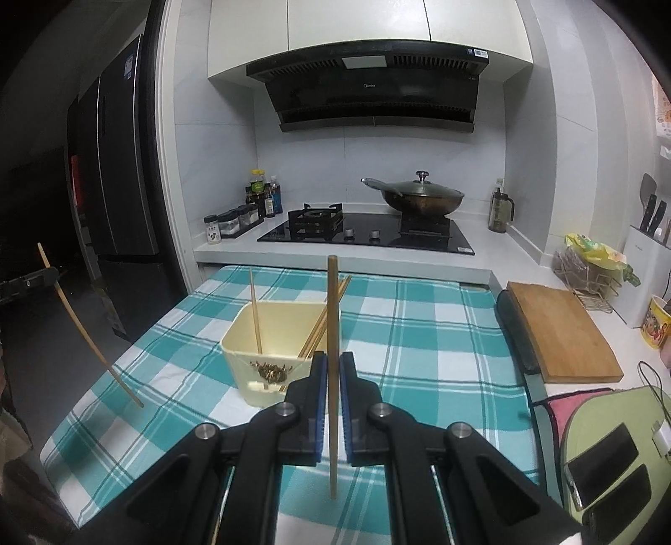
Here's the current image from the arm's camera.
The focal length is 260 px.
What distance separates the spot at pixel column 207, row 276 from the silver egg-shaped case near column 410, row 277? No silver egg-shaped case in view, so I can't say.
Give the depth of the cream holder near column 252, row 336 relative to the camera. About 16.7 inches
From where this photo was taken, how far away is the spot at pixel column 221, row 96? About 33.0 inches
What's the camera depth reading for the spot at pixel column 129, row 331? About 54.9 inches
